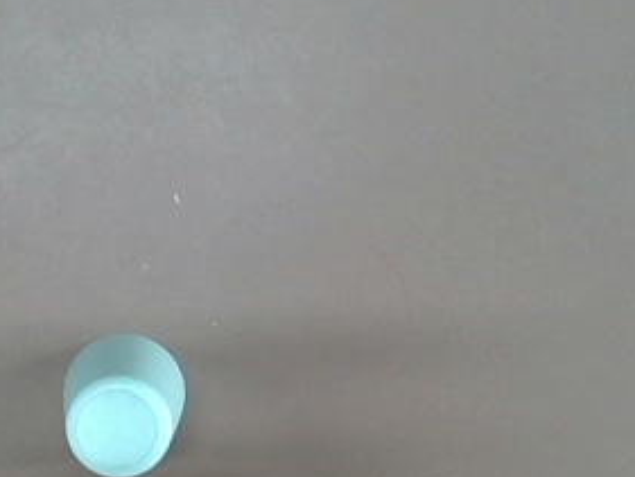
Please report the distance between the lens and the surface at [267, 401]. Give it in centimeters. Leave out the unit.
54.3

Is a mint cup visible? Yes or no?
Yes

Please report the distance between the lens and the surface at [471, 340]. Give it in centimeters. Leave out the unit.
56.3

